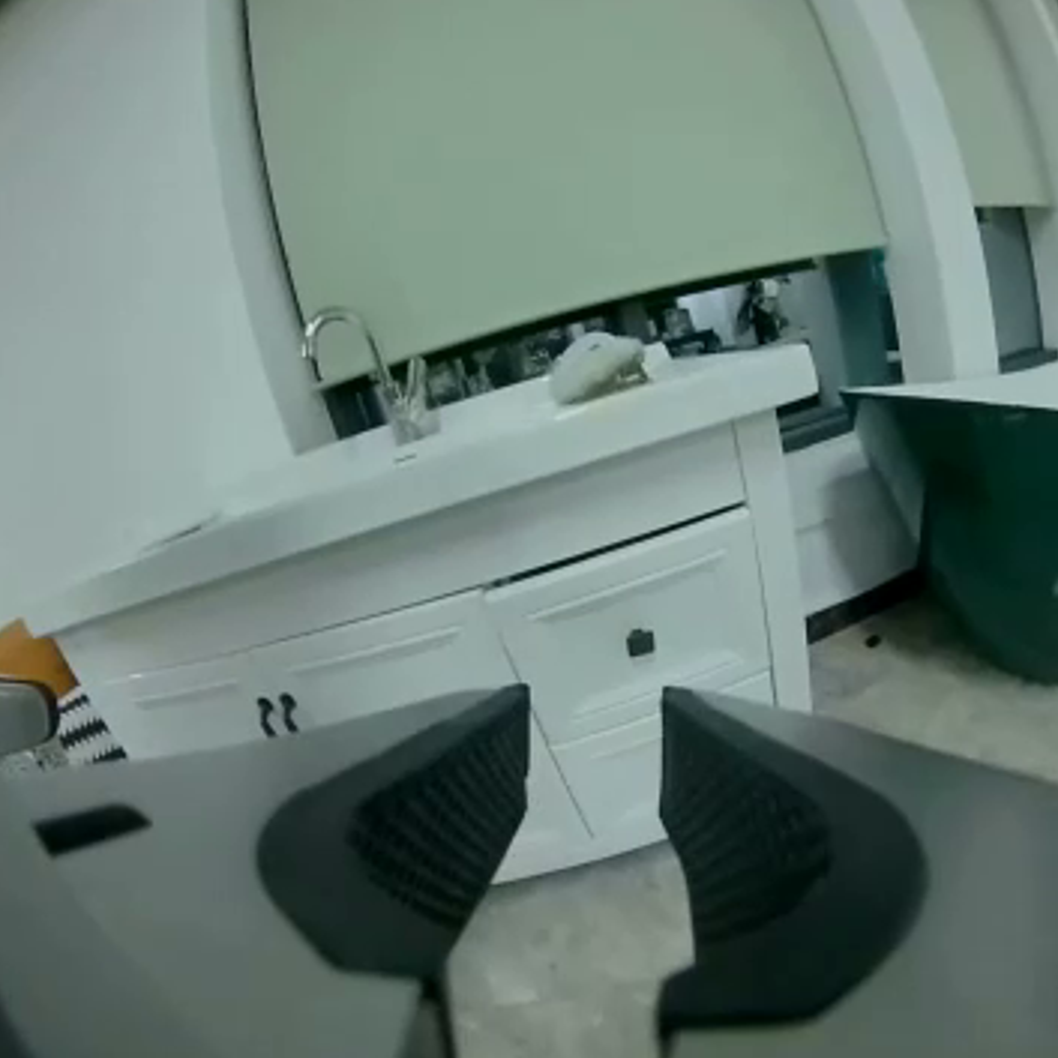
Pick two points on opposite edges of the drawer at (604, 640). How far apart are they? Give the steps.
Physical span ≈ 28.7 cm
Endpoints: (518, 669), (760, 589)
Span in pixels = sqrt((760 - 518)^2 + (669 - 589)^2) = 255 px
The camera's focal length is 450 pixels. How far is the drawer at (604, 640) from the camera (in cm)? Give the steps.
Distance from the camera = focal length * physical span / span in pixels = 450 * 28.7 / 255 = 50.6 cm
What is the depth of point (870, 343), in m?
1.48
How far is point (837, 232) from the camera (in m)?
1.08
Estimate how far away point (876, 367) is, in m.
1.50
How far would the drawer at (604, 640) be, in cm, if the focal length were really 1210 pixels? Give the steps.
Distance from the camera = focal length * physical span / span in pixels = 1210 * 28.7 / 255 = 136.2 cm
